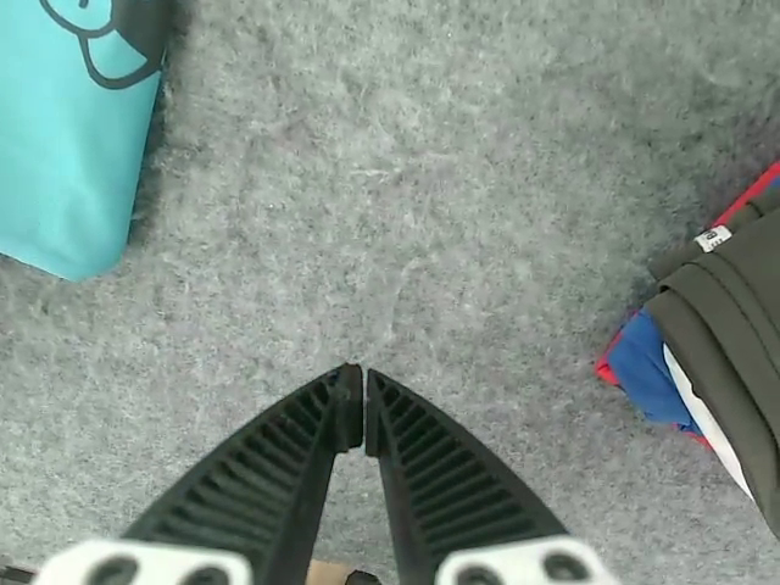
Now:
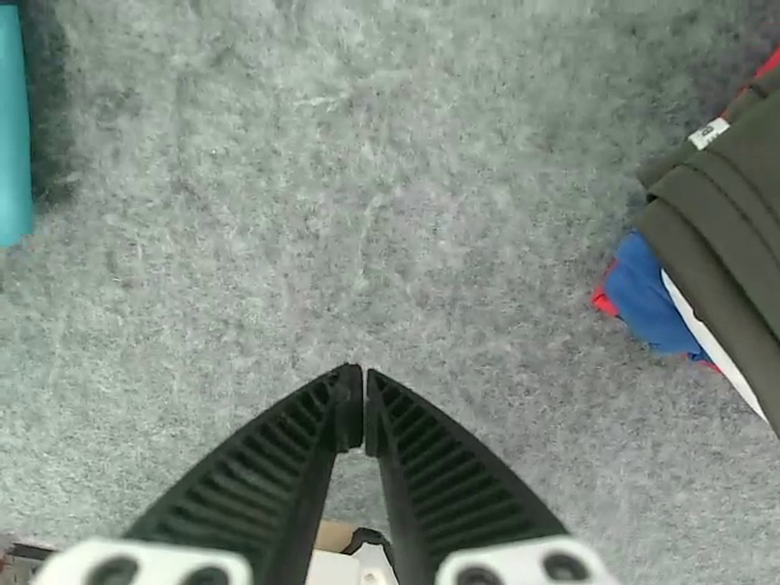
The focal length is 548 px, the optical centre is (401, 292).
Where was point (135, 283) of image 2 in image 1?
[177, 317]
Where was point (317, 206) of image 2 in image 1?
[357, 263]
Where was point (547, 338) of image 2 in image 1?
[551, 400]
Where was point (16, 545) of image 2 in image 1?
[8, 568]
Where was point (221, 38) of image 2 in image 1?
[297, 112]
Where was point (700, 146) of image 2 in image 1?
[706, 249]
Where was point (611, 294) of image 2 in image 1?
[613, 365]
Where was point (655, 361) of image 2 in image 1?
[646, 429]
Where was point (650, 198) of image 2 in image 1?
[663, 288]
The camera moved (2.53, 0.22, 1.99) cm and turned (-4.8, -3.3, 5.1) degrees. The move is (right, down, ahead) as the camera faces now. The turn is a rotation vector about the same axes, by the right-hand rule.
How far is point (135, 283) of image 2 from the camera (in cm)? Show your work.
In image 1: (177, 317)
Lens distortion: small
Without the rotation = (177, 317) rotated by (4.8, 3.3, -5.1) degrees = (214, 289)
Shift in x = 214 - 135 = 79 px
Pixels from centre = 214 - 401 = -187 px
Depth = (focal length * move right - pixels from centre * move ahead) / shift = (548 * 2.53 - (-187) * 1.99) / 79 = (1386.44 - (-372.13)) / 79 = 1758.57 / 79 = 22.3 cm
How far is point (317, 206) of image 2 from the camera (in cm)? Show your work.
In image 1: (357, 263)
Lens distortion: small
Without the rotation = (357, 263) rotated by (4.8, 3.3, -5.1) degrees = (384, 220)
Shift in x = 384 - 317 = 67 px
Pixels from centre = 384 - 401 = -17 px
Depth = (focal length * move right - pixels from centre * move ahead) / shift = (548 * 2.53 - (-17) * 1.99) / 67 = (1386.44 - (-33.83)) / 67 = 1420.27 / 67 = 21.2 cm
